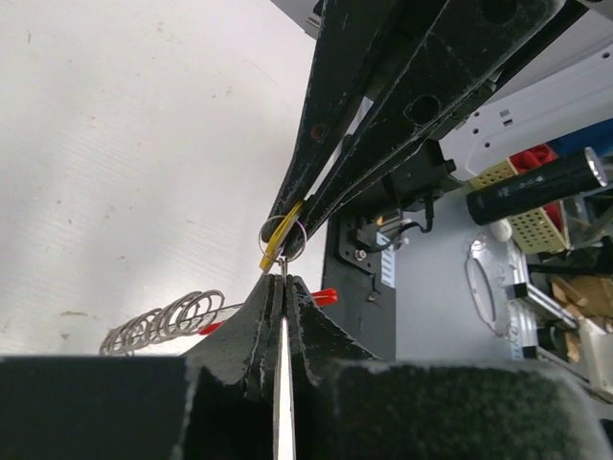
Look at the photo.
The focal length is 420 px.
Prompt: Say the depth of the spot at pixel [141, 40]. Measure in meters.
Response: Its depth is about 0.413m.

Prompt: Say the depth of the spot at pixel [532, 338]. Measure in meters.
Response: Its depth is about 0.835m.

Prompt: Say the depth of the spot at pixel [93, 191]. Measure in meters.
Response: Its depth is about 0.330m.

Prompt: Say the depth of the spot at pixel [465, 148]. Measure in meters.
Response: Its depth is about 0.432m.

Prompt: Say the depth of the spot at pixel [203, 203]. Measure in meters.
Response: Its depth is about 0.401m.

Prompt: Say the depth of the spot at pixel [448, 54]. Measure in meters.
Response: Its depth is about 0.113m.

